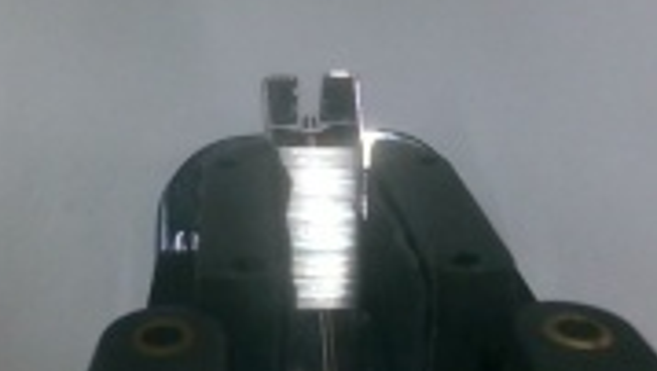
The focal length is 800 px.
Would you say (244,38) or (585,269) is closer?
(585,269)

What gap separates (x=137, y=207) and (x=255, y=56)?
0.044 metres

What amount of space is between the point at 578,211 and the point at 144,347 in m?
0.113

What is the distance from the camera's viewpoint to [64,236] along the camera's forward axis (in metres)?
0.156

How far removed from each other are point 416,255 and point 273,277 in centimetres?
1.5

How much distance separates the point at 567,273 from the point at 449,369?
0.083 metres

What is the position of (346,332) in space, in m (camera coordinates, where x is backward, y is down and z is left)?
(-0.094, 0.017, -0.002)

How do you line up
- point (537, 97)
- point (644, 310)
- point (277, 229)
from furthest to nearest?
1. point (537, 97)
2. point (644, 310)
3. point (277, 229)

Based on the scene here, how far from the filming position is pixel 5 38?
178 mm

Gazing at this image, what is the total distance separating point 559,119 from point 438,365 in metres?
0.105

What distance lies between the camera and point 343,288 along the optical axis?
3.76 inches

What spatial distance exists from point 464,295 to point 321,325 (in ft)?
0.070

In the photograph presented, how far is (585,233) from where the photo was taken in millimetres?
160

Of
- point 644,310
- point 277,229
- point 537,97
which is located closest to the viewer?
point 277,229

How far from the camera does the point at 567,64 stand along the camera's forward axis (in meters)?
0.179

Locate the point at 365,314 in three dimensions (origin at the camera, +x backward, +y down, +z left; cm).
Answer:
(-9.4, 1.5, -0.4)

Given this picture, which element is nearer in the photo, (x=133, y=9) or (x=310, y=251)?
(x=310, y=251)

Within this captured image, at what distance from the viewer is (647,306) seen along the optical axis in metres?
0.154

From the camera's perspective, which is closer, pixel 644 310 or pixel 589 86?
pixel 644 310

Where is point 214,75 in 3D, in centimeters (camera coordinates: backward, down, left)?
(-17.5, -2.4, 2.5)

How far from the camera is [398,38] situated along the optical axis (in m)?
0.181

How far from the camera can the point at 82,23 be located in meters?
0.180

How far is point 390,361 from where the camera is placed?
88mm
